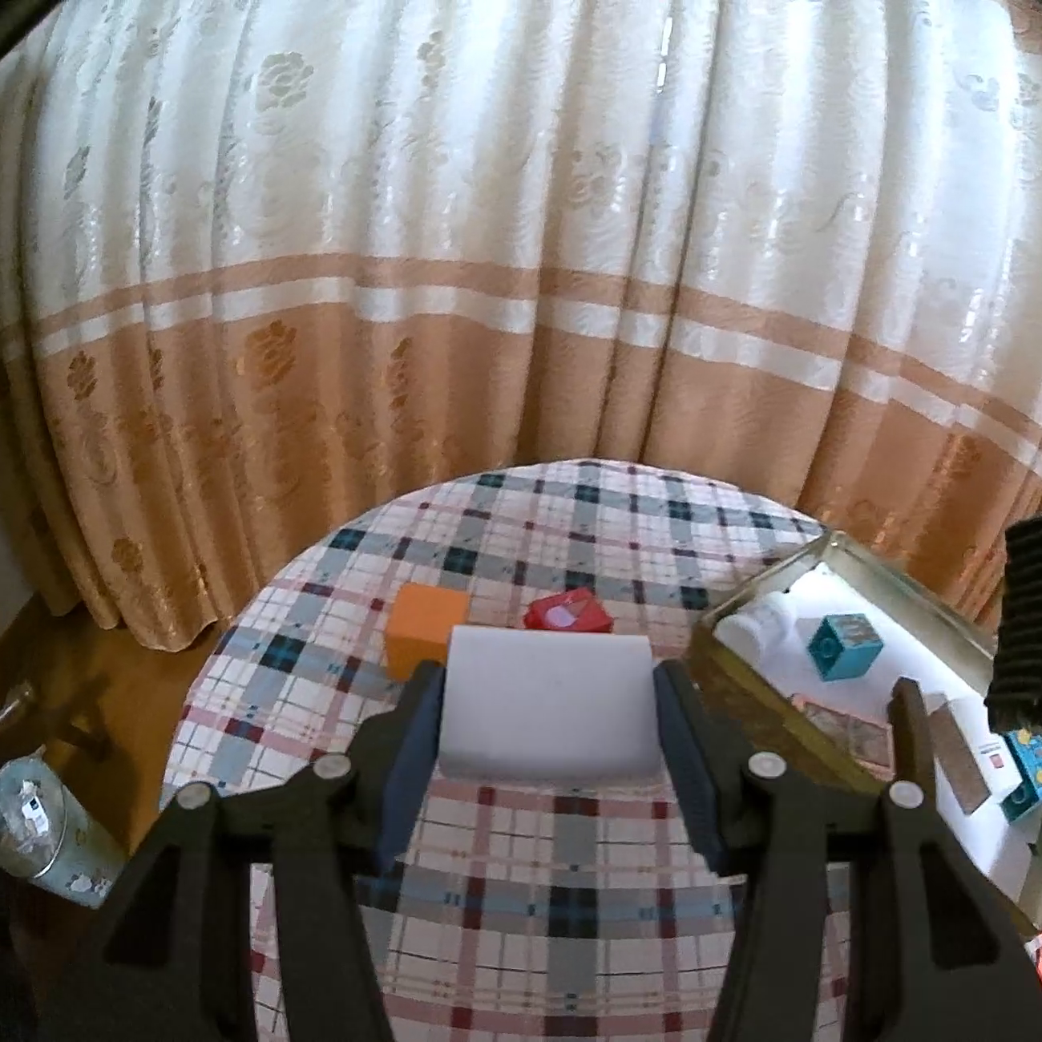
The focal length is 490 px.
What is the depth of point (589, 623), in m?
0.266
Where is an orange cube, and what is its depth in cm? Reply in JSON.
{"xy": [418, 631], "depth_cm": 23.7}
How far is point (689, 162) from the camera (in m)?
0.336
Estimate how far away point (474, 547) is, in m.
0.345
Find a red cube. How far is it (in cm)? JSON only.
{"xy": [569, 613], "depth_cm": 27.0}
